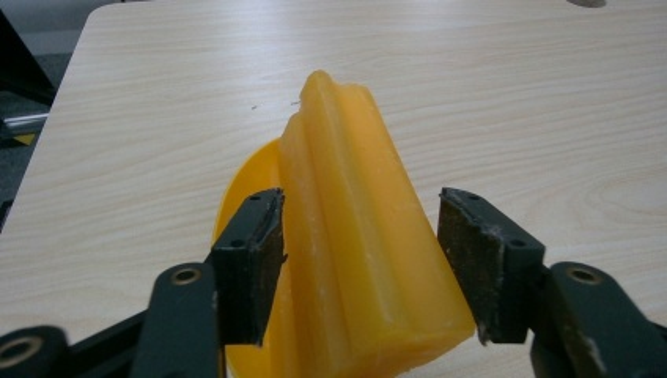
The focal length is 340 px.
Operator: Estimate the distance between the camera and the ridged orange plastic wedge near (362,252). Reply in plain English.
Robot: 3.0 inches.
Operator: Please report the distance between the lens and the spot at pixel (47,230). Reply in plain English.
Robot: I'd say 7.8 inches.
